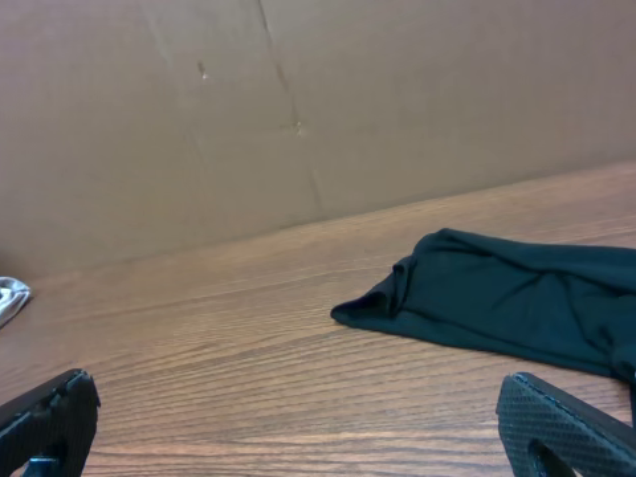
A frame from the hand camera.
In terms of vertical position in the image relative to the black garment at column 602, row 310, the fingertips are further down.
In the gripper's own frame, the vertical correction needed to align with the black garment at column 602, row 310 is 10.7cm down.
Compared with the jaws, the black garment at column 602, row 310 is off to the right.
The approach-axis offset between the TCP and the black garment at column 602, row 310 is 19.0cm.
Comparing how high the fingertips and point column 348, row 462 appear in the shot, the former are higher.
